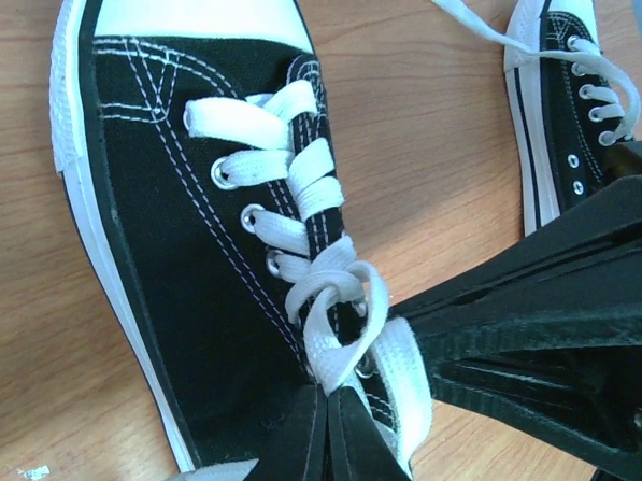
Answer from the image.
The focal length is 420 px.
How far am I from the shoe seen at (x=194, y=156), measured at the fingertips, in centimeters? No need to be exact. Format: JSON
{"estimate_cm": 8}
